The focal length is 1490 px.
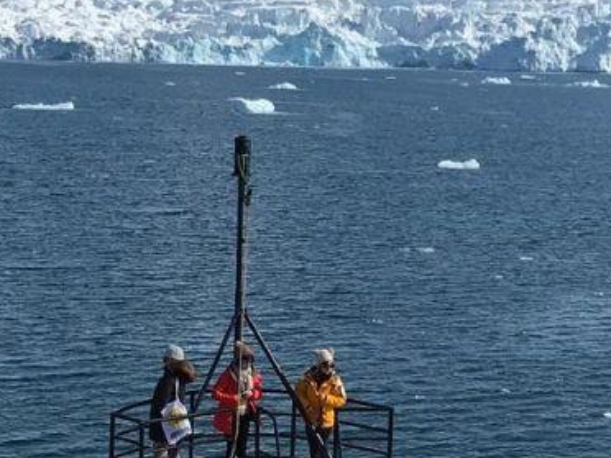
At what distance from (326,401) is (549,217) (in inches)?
2370

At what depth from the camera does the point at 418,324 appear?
5026cm

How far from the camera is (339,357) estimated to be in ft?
150

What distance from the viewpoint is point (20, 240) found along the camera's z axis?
211 ft

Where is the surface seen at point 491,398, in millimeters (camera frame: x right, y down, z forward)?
(5199, 4722, 41631)

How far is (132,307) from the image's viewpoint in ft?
168

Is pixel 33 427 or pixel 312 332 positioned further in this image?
pixel 312 332

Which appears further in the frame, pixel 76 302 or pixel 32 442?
pixel 76 302

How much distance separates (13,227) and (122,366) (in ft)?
86.1

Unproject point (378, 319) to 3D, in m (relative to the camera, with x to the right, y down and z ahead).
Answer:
(2.49, 3.08, 50.84)

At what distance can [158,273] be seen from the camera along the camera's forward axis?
190ft

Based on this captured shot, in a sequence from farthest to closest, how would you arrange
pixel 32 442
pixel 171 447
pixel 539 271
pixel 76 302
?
pixel 539 271
pixel 76 302
pixel 32 442
pixel 171 447

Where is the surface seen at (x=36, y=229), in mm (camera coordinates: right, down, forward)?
(-12176, 4, 67621)

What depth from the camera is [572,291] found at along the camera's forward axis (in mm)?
57104

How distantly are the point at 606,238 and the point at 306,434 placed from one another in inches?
2104

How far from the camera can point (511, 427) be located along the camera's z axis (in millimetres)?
38960

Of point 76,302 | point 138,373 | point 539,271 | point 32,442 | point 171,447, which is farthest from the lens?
point 539,271

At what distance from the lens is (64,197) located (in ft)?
256

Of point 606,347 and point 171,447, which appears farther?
point 606,347

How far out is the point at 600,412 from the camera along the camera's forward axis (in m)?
40.3

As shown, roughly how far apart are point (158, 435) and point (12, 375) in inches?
957

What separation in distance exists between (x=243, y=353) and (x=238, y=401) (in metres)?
0.60

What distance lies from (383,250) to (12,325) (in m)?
21.7
